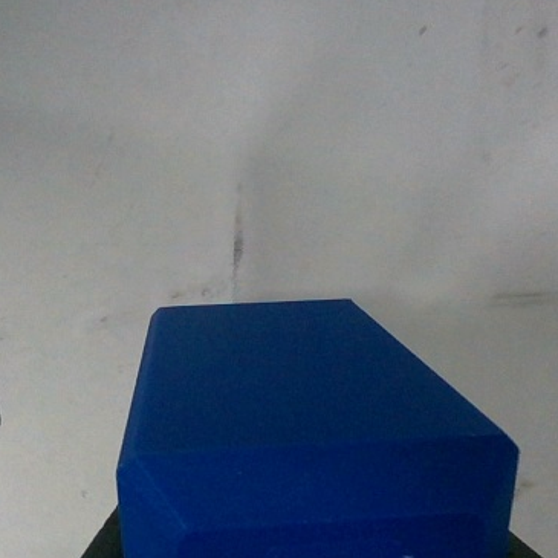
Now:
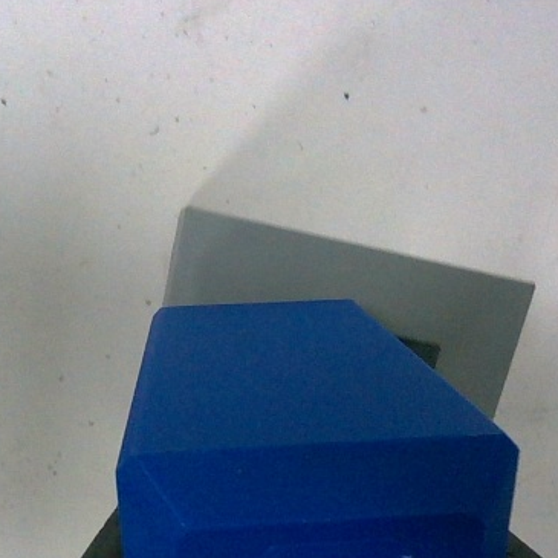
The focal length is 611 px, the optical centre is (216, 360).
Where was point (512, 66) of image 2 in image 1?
out of view
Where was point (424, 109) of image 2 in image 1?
out of view
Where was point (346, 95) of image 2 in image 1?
out of view
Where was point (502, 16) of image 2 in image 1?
out of view
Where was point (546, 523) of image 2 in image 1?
out of view
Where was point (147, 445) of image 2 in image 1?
on the gripper
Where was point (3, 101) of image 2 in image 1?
out of view
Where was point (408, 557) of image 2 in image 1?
on the gripper
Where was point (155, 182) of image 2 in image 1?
out of view
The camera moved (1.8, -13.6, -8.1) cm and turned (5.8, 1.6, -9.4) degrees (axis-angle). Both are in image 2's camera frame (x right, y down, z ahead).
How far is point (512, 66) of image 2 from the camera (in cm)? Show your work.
Match in image 1: out of view, so can't triangulate
Depth: about 21.1 cm
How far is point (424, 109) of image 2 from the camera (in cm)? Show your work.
Match in image 1: out of view, so can't triangulate
Depth: about 21.2 cm
